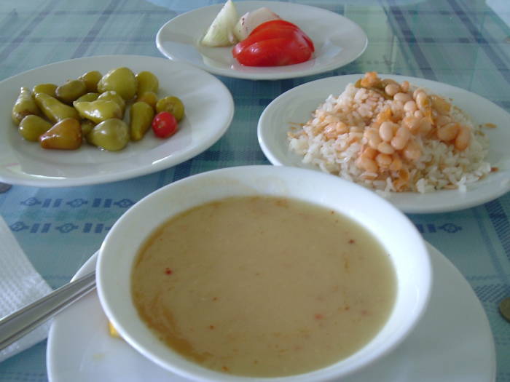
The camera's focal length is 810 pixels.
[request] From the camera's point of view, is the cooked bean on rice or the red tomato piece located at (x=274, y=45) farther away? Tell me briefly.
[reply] The more distant is the red tomato piece.
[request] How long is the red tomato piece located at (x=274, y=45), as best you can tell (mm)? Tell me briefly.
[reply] close to 66 mm
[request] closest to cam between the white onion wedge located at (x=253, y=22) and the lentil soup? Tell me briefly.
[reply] The lentil soup, by the look of it.
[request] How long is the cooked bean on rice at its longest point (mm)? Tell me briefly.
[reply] Looks like 133 mm.
